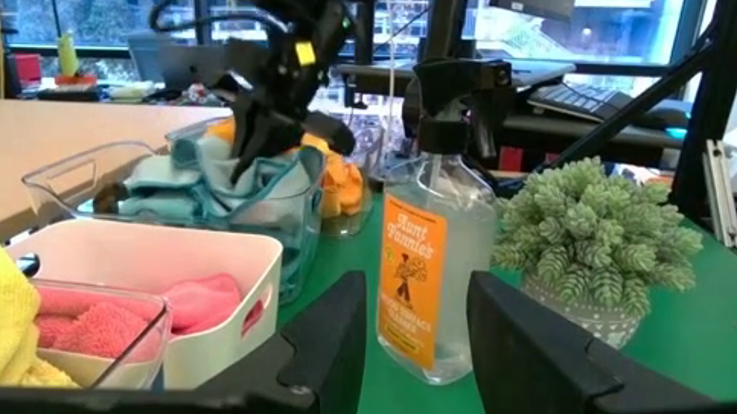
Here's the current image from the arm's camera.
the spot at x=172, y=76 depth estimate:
229.8 centimeters.
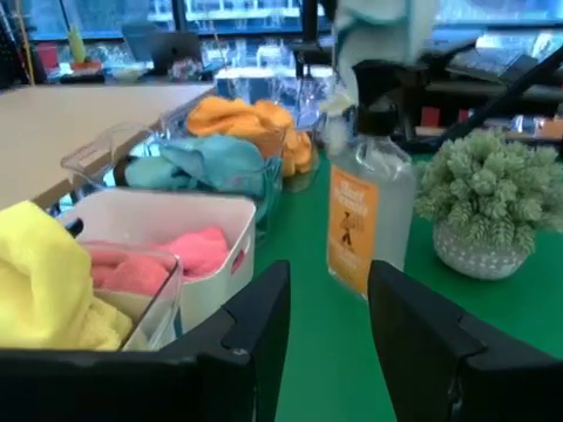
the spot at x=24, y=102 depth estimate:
114.4 centimeters.
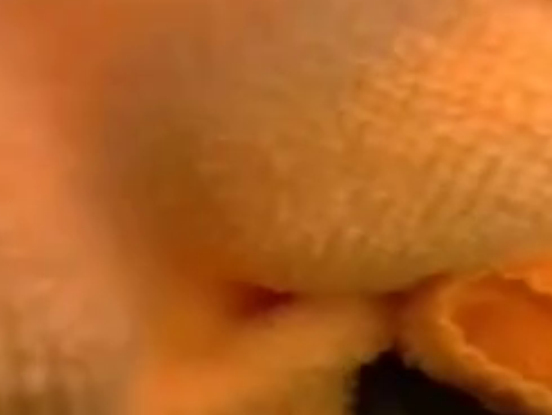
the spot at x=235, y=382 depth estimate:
7.3 centimeters.
